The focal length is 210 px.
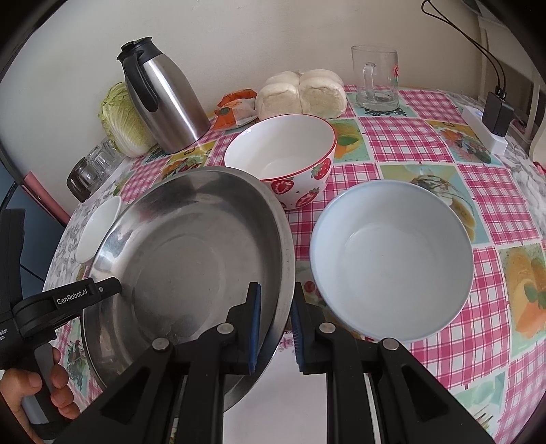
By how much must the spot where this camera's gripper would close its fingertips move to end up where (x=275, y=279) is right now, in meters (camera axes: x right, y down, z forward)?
(0.001, -0.007, 0.005)

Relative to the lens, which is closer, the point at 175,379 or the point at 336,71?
the point at 175,379

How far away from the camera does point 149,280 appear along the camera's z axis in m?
0.182

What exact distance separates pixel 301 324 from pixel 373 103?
367 mm

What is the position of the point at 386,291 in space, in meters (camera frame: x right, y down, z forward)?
(0.080, 0.040, 0.127)

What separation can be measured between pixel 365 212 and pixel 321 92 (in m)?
0.220

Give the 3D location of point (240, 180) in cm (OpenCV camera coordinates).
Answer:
(-2.6, -4.5, 16.9)

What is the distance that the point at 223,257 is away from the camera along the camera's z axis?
0.566 feet

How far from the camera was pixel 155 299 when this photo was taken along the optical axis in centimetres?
16.9

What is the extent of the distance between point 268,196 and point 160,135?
0.360 meters

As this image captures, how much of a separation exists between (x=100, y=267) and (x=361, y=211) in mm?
275

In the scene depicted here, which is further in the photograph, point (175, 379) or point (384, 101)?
point (384, 101)

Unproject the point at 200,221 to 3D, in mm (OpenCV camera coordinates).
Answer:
(-71, -13, 199)

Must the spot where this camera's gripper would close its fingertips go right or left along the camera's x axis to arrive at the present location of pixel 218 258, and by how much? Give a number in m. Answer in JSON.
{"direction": "left", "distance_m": 0.047}

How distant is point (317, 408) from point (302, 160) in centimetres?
25.4

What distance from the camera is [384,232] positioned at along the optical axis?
14.6 cm

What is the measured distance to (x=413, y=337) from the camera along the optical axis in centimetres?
8.3

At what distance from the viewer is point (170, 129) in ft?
1.140

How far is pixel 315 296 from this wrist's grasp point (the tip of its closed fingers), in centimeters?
5.0

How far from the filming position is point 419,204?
0.420 ft

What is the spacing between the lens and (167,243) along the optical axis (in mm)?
199

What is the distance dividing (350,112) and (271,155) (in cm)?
18.3

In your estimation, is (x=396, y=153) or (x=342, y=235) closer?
(x=342, y=235)

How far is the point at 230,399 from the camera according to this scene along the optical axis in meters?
0.081

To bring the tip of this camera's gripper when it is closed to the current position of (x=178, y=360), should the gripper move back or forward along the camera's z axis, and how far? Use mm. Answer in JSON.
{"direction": "back", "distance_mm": 66}

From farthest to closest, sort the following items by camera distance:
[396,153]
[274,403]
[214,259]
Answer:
[396,153] → [214,259] → [274,403]

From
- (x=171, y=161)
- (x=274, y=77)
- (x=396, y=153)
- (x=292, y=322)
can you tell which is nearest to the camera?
(x=292, y=322)
